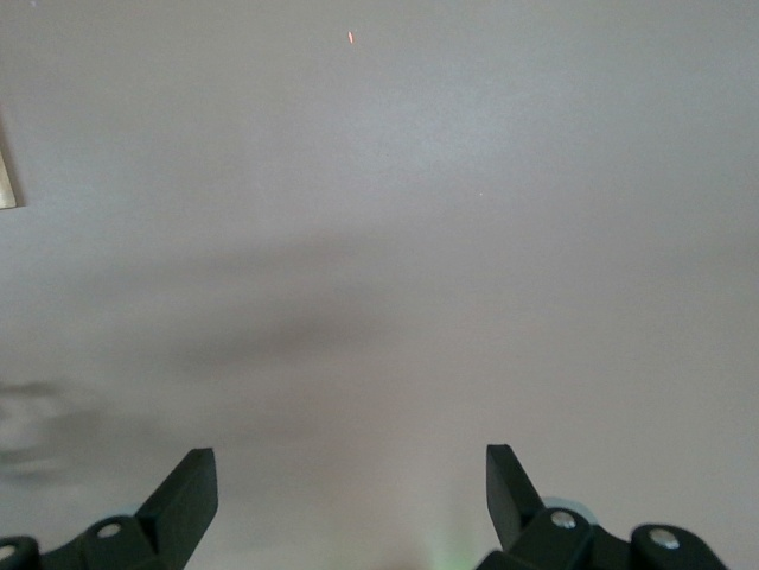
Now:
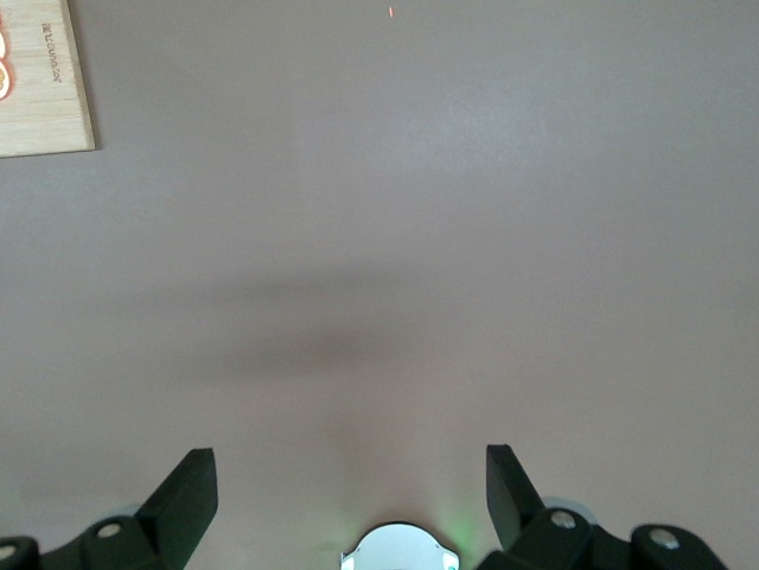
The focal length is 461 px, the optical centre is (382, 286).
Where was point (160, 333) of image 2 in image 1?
[112, 405]
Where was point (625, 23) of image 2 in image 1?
[606, 43]
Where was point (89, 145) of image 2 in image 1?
[8, 202]
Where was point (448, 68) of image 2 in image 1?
[417, 99]
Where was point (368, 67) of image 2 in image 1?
[327, 101]
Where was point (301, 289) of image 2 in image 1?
[269, 348]
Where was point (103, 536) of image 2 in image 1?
on the gripper
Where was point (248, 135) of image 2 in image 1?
[196, 183]
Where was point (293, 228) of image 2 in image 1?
[255, 283]
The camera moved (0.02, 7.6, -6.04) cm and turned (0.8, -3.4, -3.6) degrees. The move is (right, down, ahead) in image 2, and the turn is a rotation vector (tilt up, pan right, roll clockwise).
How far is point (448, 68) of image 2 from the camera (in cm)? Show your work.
Same point in image 1: (417, 99)
Lens distortion: small
Without the rotation = (417, 99) rotated by (-0.8, 3.4, 3.6) degrees = (456, 109)
Parallax in y = 109 - 68 = 41 px
Pixels from centre = 109 - 286 = -177 px
Depth = (focal length × move down - pixels from centre × move ahead) / parallax = (461 × 7.6 - (-177) × (-6.04)) / 41 = (3503.6 - 1069.08) / 41 = 2434.52 / 41 = 59.4 cm
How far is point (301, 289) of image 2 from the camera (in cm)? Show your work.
Same point in image 1: (269, 348)
Lens distortion: small
Without the rotation = (269, 348) rotated by (-0.8, 3.4, 3.6) degrees = (294, 347)
Parallax in y = 347 - 289 = 58 px
Pixels from centre = 347 - 286 = 61 px
Depth = (focal length × move down - pixels from centre × move ahead) / parallax = (461 × 7.6 - 61 × (-6.04)) / 58 = (3503.6 - (-368.44)) / 58 = 3872.04 / 58 = 66.8 cm
